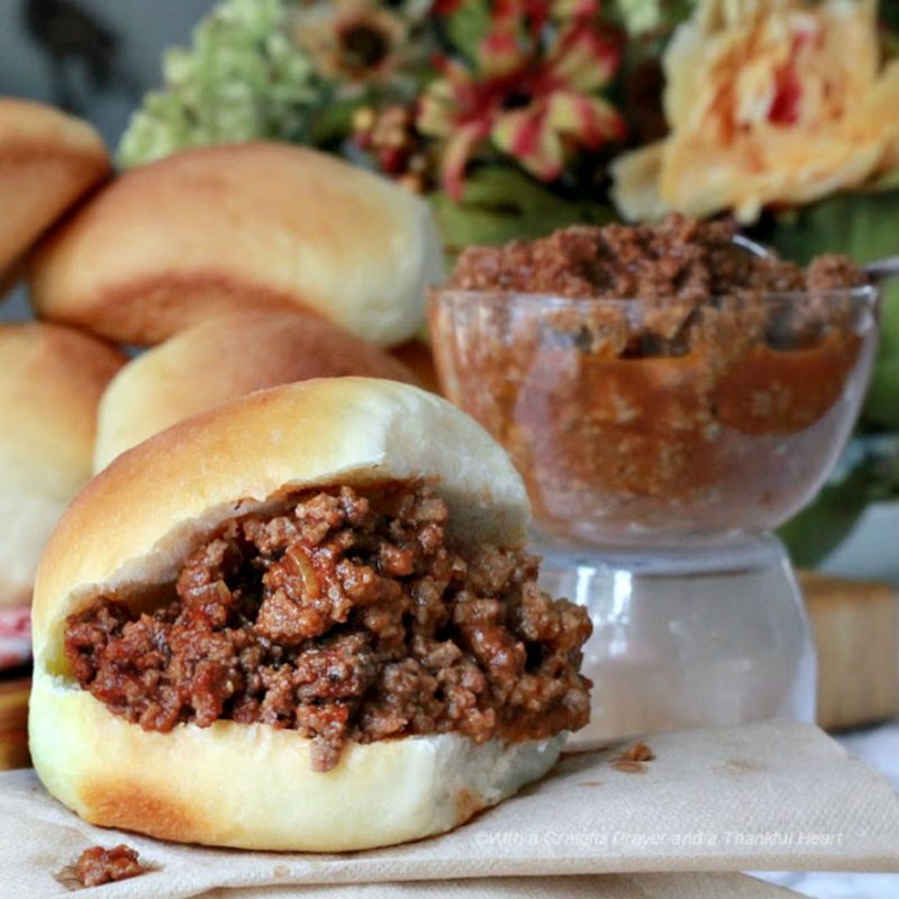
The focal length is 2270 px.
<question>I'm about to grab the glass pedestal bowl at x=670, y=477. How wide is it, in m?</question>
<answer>Approx. 0.097 metres.</answer>
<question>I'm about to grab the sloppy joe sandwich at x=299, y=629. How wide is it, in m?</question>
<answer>Approx. 0.094 metres.</answer>
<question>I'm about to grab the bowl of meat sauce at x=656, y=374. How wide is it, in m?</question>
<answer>Approx. 0.093 metres.</answer>
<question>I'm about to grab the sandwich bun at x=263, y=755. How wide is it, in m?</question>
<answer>Approx. 0.094 metres.</answer>
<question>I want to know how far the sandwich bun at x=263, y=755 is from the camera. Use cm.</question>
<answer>Approx. 38.6 centimetres.</answer>
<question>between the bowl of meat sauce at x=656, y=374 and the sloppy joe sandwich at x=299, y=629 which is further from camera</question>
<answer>The bowl of meat sauce.</answer>
